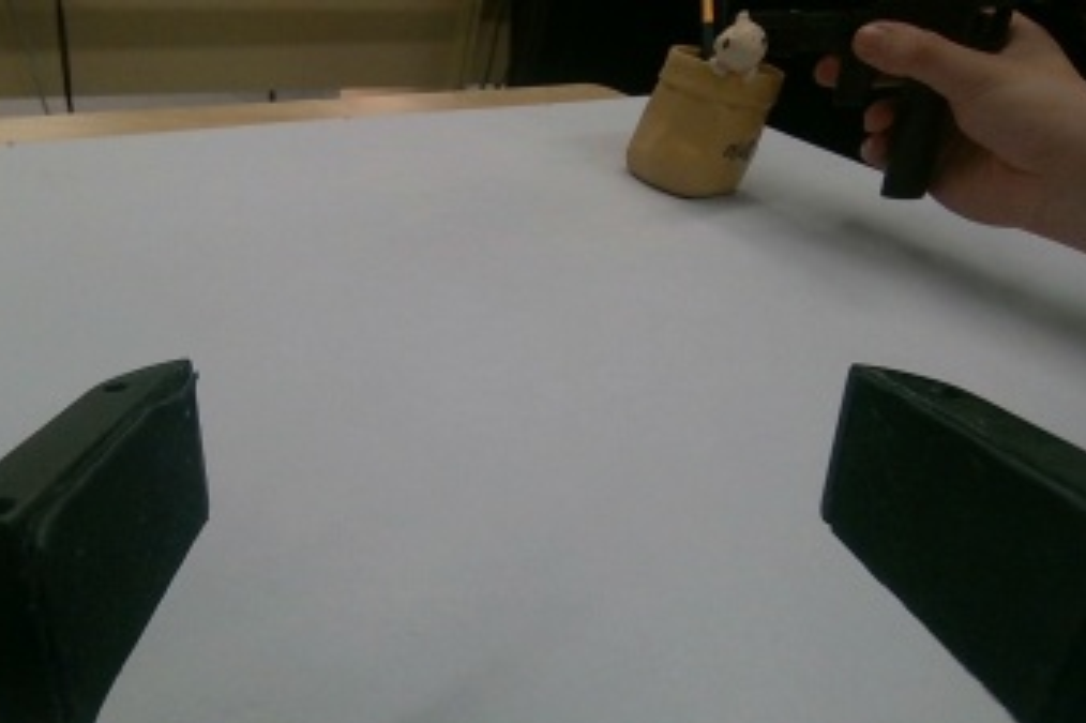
required jaw opening for the tan pouch-shaped holder located at column 692, row 149 (cm) = 7
camera-to-tan pouch-shaped holder located at column 692, row 149 distance (cm) = 43
